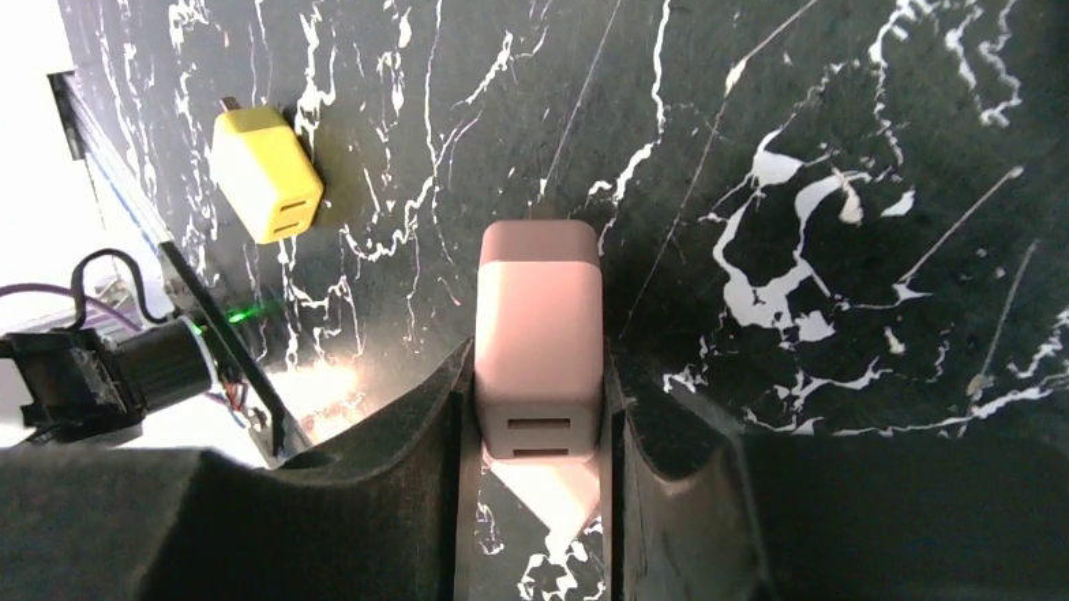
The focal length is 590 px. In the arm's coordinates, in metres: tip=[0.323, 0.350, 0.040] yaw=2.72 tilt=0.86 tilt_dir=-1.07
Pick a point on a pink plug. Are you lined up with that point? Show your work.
Pink plug: at (539, 342)
Where the gripper would land if lowered vertically: (601, 319)
Error right in the picture ≈ 0.018 m (as if seen from straight overhead; perspective puts the point's pixel left of the landing spot)
Error up in the picture ≈ 0.017 m (as if seen from straight overhead; perspective puts the point's pixel below the landing spot)
Picture right, in the arm's axes = (cos(yaw), sin(yaw)) = (cos(2.72), sin(2.72)) = (-0.912, 0.409)
Picture up, in the arm's axes = (-sin(yaw), cos(yaw)) = (-0.409, -0.912)
Move = error right × picture right + error up × picture up = 0.018 × (-0.912, 0.409) + 0.017 × (-0.409, -0.912) = (-0.023, -0.008) m
Goal = tip + move = (0.323, 0.350) + (-0.023, -0.008) = (0.300, 0.342) m
Distance to move = √((-0.023)² + (-0.008)²) = 0.024 m
Lined up (within 0.02 m)? 0.024 ≥ 0.02, so no
